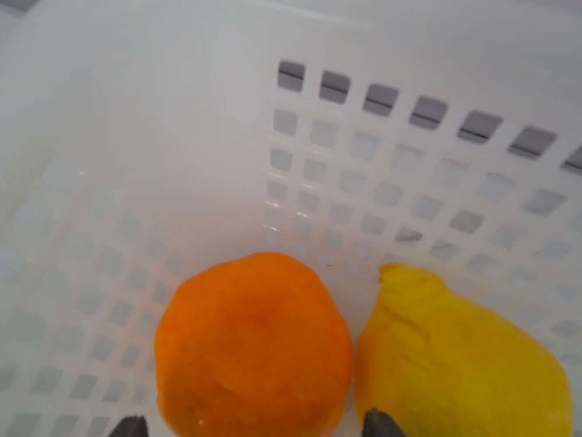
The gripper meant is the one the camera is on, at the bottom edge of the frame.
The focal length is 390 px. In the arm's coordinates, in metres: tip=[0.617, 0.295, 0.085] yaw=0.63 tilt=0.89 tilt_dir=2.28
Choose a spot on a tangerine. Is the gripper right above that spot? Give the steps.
Tangerine: at (255, 356)
Going straight down, the gripper lands at: (250, 430)
Offset right in the picture ~ 0.002 m
Offset up in the picture ~ 0.017 m
Picture right, in the arm's axes = (cos(yaw), sin(yaw)) = (cos(0.63), sin(0.63)) = (0.808, 0.589)
Picture up, in the arm's axes = (-sin(yaw), cos(yaw)) = (-0.589, 0.808)
Move = offset right * picture right + offset up * picture up = 0.002 * (0.808, 0.589) + 0.017 * (-0.589, 0.808) = (-0.008, 0.015) m
New position = tip + move = (0.617, 0.295) + (-0.008, 0.015) = (0.609, 0.310) m
Distance to move = sqrt((-0.008)**2 + 0.015**2) = 0.017 m
Lined up (within 0.02 m)? 0.017 < 0.02, so yes
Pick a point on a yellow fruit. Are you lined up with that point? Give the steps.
Yellow fruit: at (471, 386)
Going straight down, the gripper lands at: (250, 430)
Offset right in the picture ~ 0.058 m
Offset up in the picture ~ 0.010 m
Picture right, in the arm's axes = (cos(yaw), sin(yaw)) = (cos(0.63), sin(0.63)) = (0.808, 0.589)
Picture up, in the arm's axes = (-sin(yaw), cos(yaw)) = (-0.589, 0.808)
Move = offset right * picture right + offset up * picture up = 0.058 * (0.808, 0.589) + 0.010 * (-0.589, 0.808) = (0.041, 0.042) m
New position = tip + move = (0.617, 0.295) + (0.041, 0.042) = (0.658, 0.337) m
Distance to move = sqrt(0.041**2 + 0.042**2) = 0.059 m
Lined up (within 0.02 m)? 0.059 >= 0.02, so no
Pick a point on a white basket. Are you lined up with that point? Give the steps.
White basket: at (121, 55)
Going straight down, the gripper lands at: (250, 430)
Offset right in the picture ~ -0.026 m
Offset up in the picture ~ 0.077 m
Picture right, in the arm's axes = (cos(yaw), sin(yaw)) = (cos(0.63), sin(0.63)) = (0.808, 0.589)
Picture up, in the arm's axes = (-sin(yaw), cos(yaw)) = (-0.589, 0.808)
Move = offset right * picture right + offset up * picture up = -0.026 * (0.808, 0.589) + 0.077 * (-0.589, 0.808) = (-0.066, 0.047) m
New position = tip + move = (0.617, 0.295) + (-0.066, 0.047) = (0.551, 0.342) m
Distance to move = sqrt((-0.066)**2 + 0.047**2) = 0.081 m
Lined up (within 0.02 m)? 0.081 >= 0.02, so no
